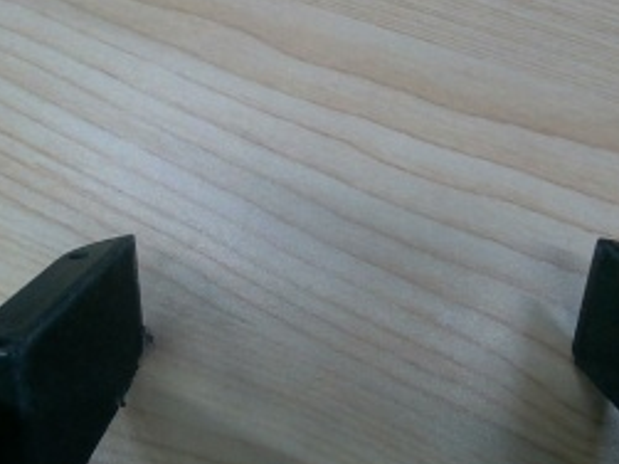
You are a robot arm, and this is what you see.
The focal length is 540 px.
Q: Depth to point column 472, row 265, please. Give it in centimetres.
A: 11.1 cm
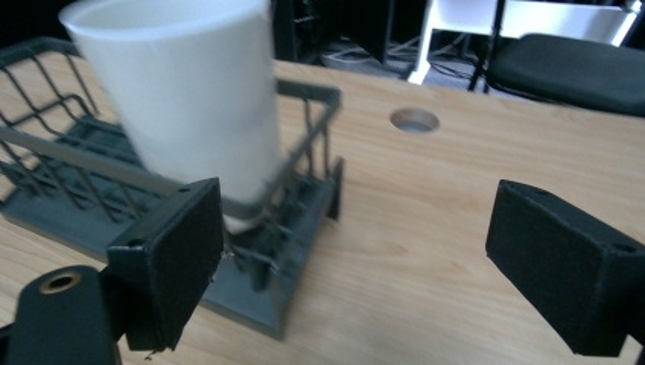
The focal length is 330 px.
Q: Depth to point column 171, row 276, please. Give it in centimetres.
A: 6.6 cm
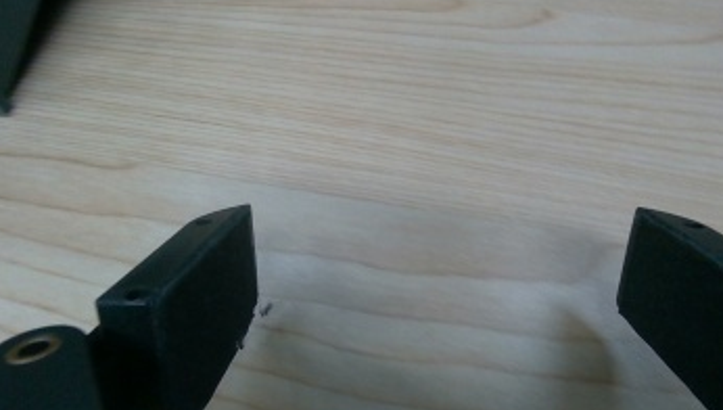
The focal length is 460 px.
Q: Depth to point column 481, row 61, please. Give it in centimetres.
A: 15.5 cm
